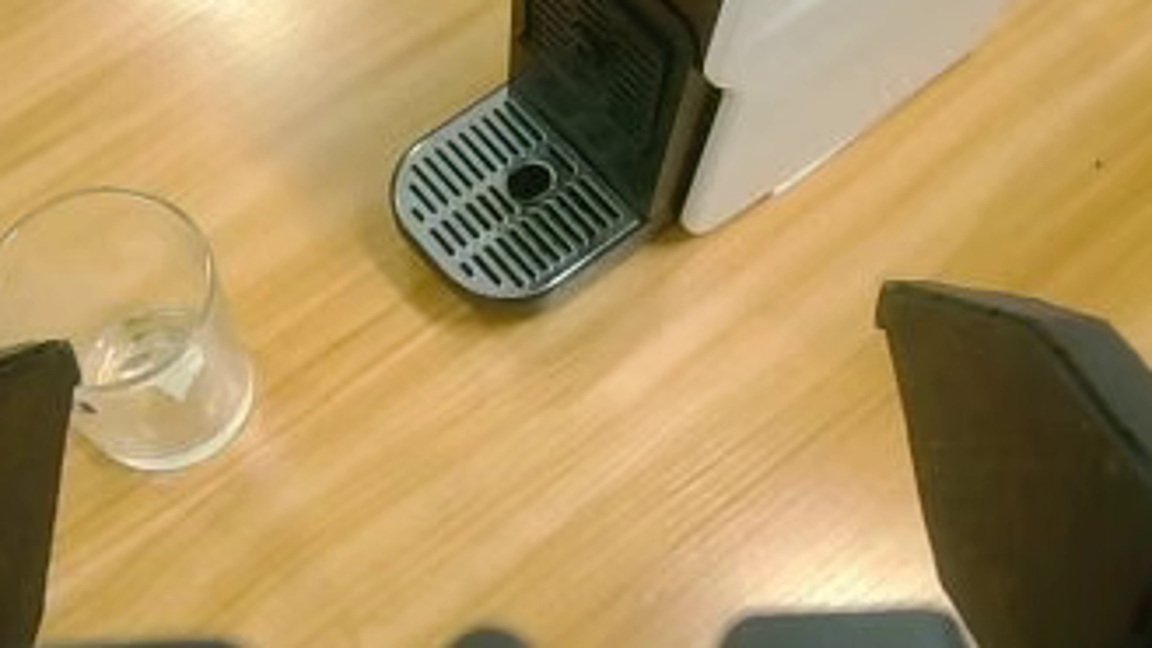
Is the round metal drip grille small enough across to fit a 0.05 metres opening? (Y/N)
N
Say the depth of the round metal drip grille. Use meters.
about 0.403 metres
